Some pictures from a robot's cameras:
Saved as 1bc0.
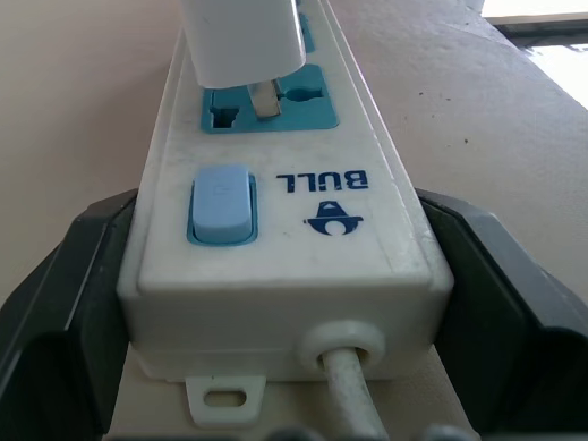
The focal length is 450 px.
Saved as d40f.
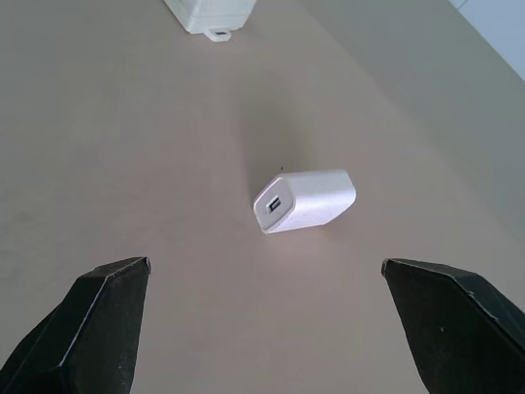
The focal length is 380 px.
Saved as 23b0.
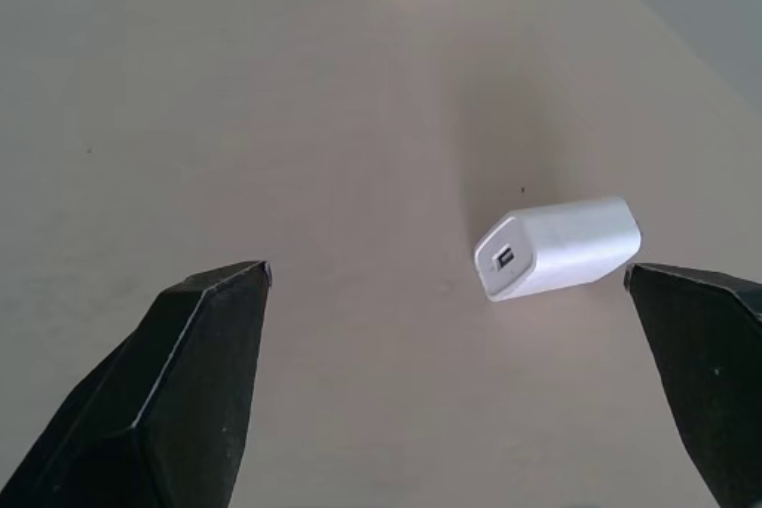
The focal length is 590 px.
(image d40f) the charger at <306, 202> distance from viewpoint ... 20.7 cm
